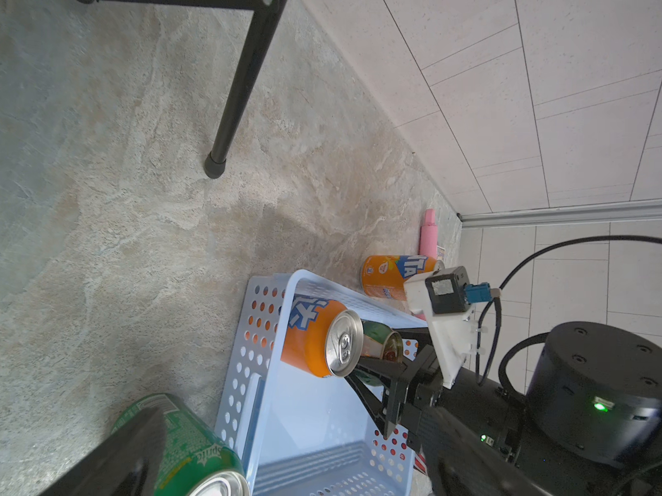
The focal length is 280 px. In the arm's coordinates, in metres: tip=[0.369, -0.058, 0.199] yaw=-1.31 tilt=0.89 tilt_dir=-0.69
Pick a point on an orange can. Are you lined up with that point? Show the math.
Orange can: pixel (312, 339)
Where the gripper would land if it went straight down: (132, 328)
Gap right in the image ≈ 0.102 m
Gap up in the image ≈ -0.011 m
Image right, in the arm's axes = (cos(yaw), sin(yaw)) = (cos(-1.31), sin(-1.31)) = (0.258, -0.966)
Image up, in the arm's axes = (-sin(yaw), cos(yaw)) = (0.966, 0.258)
Move = gap right · image right + gap up · image up = 0.102 · (0.258, -0.966) + (-0.011) · (0.966, 0.258) = (0.016, -0.101) m
Goal = tip + move = (0.369, -0.058) + (0.016, -0.101) = (0.385, -0.159) m
Length of the move = √(0.016² + (-0.101)²) = 0.102 m
Lined up (within 0.02 m)? 0.102 ≥ 0.02, so no
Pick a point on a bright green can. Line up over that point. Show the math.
Bright green can: pixel (188, 450)
Where the gripper would land if it went straight down: (132, 328)
Gap right in the image ≈ 0.006 m
Gap up in the image ≈ -0.056 m
Image right, in the arm's axes = (cos(yaw), sin(yaw)) = (cos(-1.31), sin(-1.31)) = (0.258, -0.966)
Image up, in the arm's axes = (-sin(yaw), cos(yaw)) = (0.966, 0.258)
Move = gap right · image right + gap up · image up = 0.006 · (0.258, -0.966) + (-0.056) · (0.966, 0.258) = (-0.053, -0.020) m
Goal = tip + move = (0.369, -0.058) + (-0.053, -0.020) = (0.316, -0.078) m
Length of the move = √((-0.053)² + (-0.020)²) = 0.057 m
Lined up before moving (within 0.02 m)? 0.057 ≥ 0.02, so no
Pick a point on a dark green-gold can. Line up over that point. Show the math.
Dark green-gold can: pixel (379, 344)
Where the gripper would land if it went straight down: (132, 328)
Gap right in the image ≈ 0.200 m
Gap up in the image ≈ -0.032 m
Image right, in the arm's axes = (cos(yaw), sin(yaw)) = (cos(-1.31), sin(-1.31)) = (0.258, -0.966)
Image up, in the arm's axes = (-sin(yaw), cos(yaw)) = (0.966, 0.258)
Move = gap right · image right + gap up · image up = 0.200 · (0.258, -0.966) + (-0.032) · (0.966, 0.258) = (0.021, -0.201) m
Goal = tip + move = (0.369, -0.058) + (0.021, -0.201) = (0.390, -0.259) m
Length of the move = √(0.021² + (-0.201)²) = 0.202 m
Lined up before moving (within 0.02 m)? 0.202 ≥ 0.02, so no
